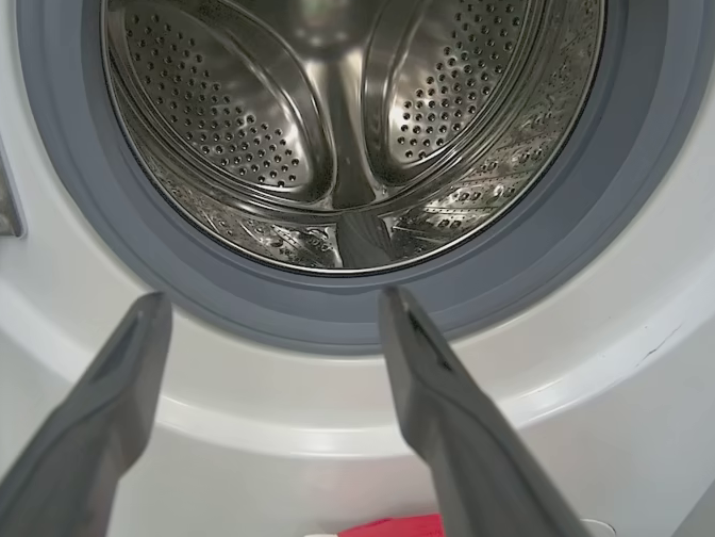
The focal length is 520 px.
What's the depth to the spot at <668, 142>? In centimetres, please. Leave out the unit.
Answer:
26.6
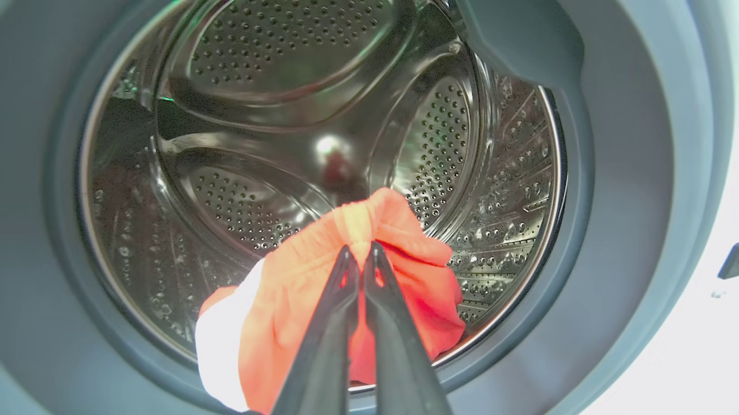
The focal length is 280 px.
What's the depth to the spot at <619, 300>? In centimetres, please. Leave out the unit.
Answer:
13.7
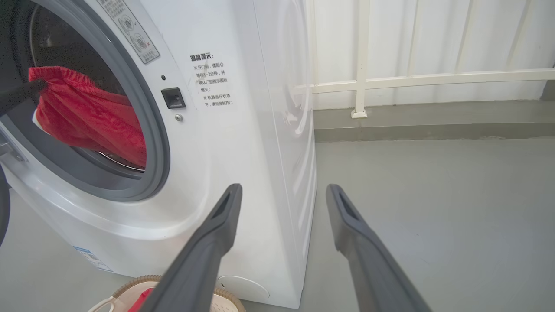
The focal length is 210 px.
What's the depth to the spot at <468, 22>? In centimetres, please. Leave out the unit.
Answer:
69.9
